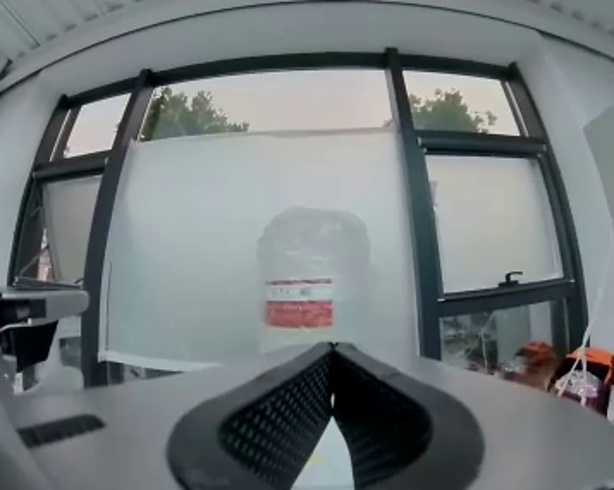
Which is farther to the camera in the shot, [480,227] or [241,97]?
[241,97]

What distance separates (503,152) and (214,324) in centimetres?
173.9

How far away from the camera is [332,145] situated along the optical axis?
127.9 centimetres

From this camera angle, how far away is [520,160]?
1.14m

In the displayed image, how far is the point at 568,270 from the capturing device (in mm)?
967

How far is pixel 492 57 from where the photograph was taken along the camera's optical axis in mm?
1202

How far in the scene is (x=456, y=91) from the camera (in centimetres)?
132.4

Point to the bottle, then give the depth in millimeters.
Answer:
[310,279], 538 millimeters

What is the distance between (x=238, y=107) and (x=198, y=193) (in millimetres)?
585

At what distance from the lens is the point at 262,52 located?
138.6 cm

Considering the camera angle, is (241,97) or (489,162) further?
(241,97)

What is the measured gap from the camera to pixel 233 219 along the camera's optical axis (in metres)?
1.26

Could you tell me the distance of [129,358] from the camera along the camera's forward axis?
1.19m

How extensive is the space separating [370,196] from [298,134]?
512mm

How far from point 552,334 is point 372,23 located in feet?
6.92

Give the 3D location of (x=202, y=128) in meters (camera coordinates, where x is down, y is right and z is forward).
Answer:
(-0.683, -0.640, 1.421)

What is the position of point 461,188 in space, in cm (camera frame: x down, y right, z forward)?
(-28.0, 78.2, 115.0)
